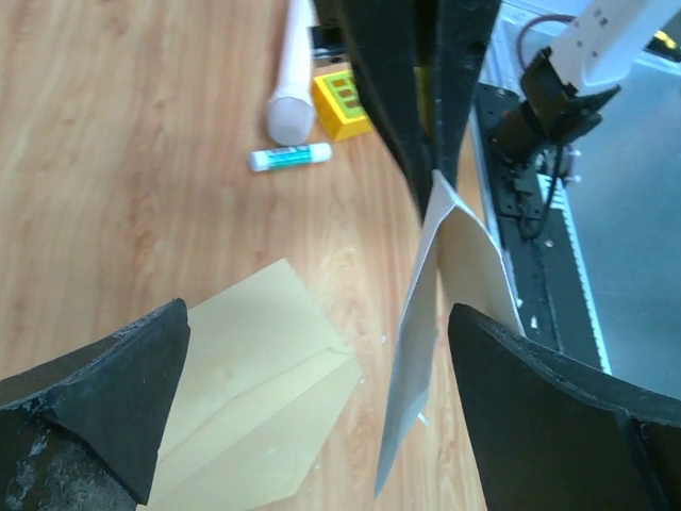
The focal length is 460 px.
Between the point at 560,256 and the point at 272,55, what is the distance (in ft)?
1.351

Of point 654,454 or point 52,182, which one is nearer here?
point 654,454

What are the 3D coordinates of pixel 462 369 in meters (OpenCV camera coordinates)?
(0.036, 0.034, 0.137)

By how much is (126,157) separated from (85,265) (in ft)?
0.365

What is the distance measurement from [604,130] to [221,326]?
0.629 m

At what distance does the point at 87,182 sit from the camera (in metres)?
0.394

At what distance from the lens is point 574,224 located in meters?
0.590

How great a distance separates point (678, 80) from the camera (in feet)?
2.737

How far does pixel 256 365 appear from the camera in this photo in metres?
0.384

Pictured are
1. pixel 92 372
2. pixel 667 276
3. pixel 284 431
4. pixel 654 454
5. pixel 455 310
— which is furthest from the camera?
pixel 667 276

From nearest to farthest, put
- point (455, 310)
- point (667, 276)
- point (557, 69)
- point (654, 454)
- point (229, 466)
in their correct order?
point (654, 454) → point (455, 310) → point (229, 466) → point (557, 69) → point (667, 276)

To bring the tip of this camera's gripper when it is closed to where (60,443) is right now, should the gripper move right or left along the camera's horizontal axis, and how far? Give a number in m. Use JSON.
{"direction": "left", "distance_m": 0.039}

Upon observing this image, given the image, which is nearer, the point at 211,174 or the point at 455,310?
the point at 455,310

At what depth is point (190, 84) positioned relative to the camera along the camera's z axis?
18.54 inches

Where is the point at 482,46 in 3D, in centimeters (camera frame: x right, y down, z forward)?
(4.7, -7.0, 15.6)

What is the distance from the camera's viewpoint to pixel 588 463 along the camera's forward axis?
74mm

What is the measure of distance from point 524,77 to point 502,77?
162 millimetres

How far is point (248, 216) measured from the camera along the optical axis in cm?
43.6

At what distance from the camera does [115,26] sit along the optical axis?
18.39 inches

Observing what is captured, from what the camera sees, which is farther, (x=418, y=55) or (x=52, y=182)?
(x=52, y=182)

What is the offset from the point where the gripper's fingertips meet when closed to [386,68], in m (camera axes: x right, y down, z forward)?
(0.023, -0.083, 0.009)

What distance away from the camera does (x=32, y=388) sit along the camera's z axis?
0.076 meters

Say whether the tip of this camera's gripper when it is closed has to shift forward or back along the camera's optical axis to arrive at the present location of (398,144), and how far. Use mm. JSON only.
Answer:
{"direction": "forward", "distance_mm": 34}

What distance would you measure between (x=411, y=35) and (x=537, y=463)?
0.420 feet

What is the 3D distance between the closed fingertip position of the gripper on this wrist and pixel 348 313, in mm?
287

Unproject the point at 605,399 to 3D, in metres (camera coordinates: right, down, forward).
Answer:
(0.044, 0.024, 0.077)

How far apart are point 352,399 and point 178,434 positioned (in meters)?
0.147
